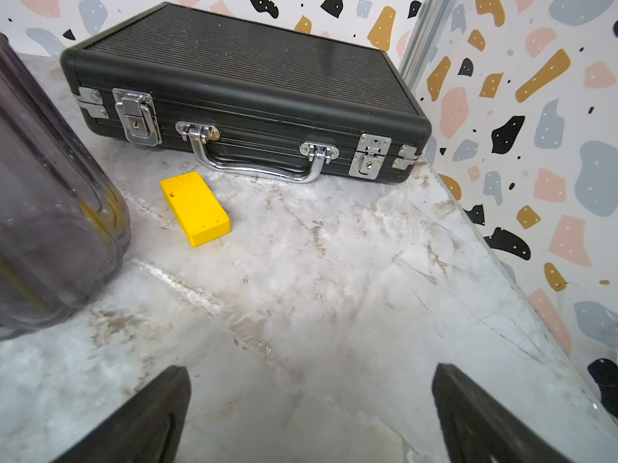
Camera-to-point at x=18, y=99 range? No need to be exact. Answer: 0.10 m
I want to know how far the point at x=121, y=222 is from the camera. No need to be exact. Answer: 0.16 m
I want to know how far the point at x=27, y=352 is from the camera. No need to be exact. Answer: 0.13 m
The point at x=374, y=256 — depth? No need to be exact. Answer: 0.22 m
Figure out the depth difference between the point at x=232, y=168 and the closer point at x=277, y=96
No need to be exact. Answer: 0.03 m
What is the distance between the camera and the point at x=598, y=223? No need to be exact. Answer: 0.22 m
